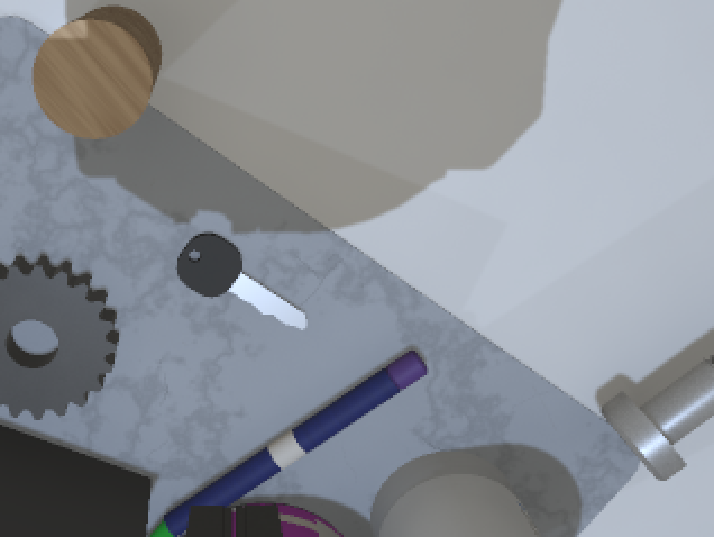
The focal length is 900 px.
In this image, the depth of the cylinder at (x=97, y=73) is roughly 21.4 cm.
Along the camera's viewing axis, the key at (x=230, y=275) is 29.8 cm out.
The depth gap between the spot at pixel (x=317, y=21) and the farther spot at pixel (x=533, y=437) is 6.2 cm.
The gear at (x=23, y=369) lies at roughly 29.0 cm from the camera.
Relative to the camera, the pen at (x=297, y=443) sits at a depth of 31.6 cm.
